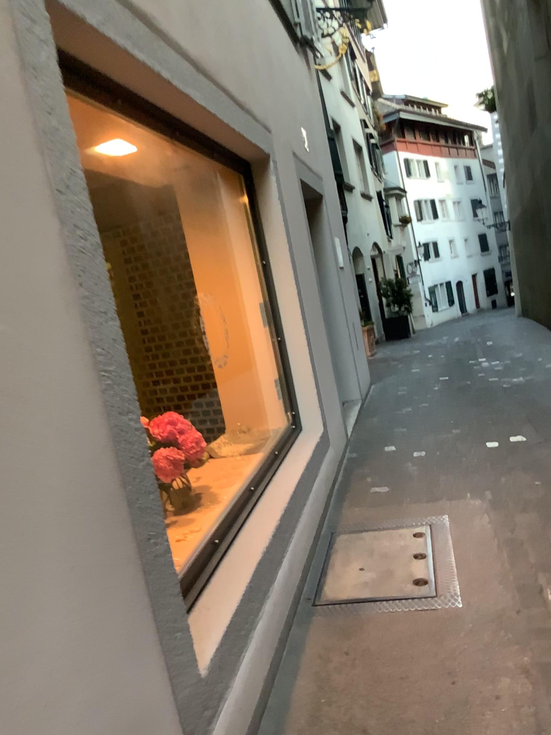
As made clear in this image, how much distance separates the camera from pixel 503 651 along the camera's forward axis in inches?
80.5

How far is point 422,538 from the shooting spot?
296 centimetres

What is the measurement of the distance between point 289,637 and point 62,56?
2074mm

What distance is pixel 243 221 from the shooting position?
3.76 m

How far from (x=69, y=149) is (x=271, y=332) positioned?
101 inches

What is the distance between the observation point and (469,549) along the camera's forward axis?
276 centimetres

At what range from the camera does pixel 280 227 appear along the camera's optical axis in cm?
381

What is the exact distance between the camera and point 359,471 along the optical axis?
4141 mm

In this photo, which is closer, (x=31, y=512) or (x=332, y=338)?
(x=31, y=512)

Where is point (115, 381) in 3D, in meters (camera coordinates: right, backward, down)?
(-0.37, -1.41, 0.03)

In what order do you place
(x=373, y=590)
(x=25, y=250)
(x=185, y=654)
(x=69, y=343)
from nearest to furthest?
(x=25, y=250), (x=69, y=343), (x=185, y=654), (x=373, y=590)

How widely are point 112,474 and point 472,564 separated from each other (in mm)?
1854

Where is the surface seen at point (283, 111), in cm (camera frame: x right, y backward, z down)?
(6, -442, -185)

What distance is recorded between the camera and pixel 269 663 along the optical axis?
214 cm

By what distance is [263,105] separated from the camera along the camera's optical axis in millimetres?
3783

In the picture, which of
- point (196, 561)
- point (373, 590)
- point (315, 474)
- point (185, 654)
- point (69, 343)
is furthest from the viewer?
point (315, 474)

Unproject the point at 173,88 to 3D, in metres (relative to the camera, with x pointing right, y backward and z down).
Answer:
(-0.37, -2.21, -1.01)

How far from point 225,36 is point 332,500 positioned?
2585 mm

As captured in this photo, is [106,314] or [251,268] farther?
[251,268]

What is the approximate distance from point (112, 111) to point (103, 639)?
1.62m

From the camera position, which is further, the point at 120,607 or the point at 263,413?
the point at 263,413

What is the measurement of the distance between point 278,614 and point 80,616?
1.30m

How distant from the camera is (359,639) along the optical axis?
2.24 m
